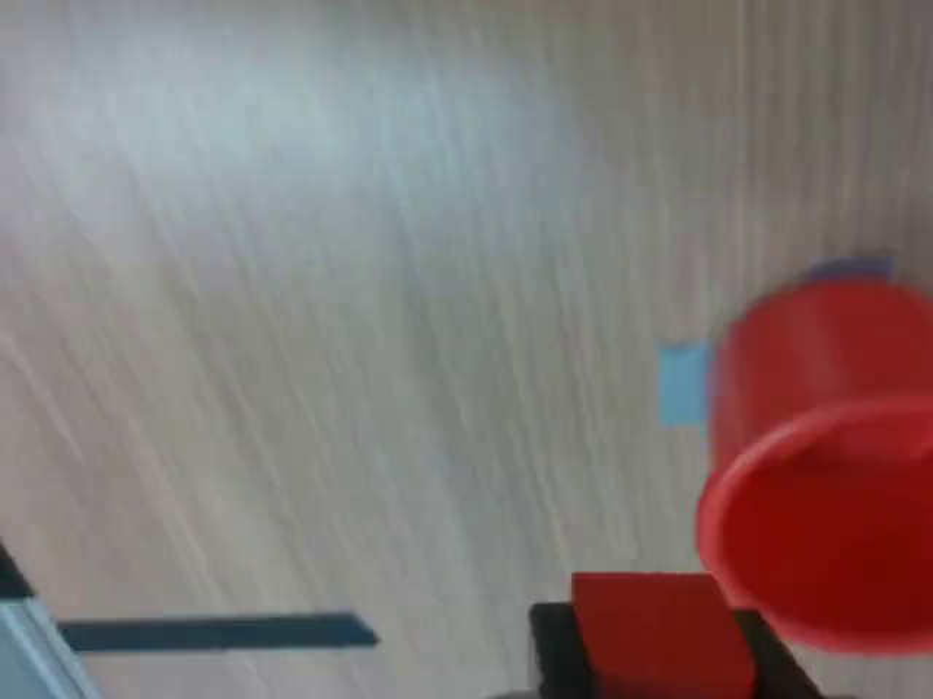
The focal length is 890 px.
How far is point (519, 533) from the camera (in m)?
0.349
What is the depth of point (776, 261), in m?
0.270
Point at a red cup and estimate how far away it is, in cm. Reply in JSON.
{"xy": [814, 516], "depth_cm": 29.3}
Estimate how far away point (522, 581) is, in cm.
36.4
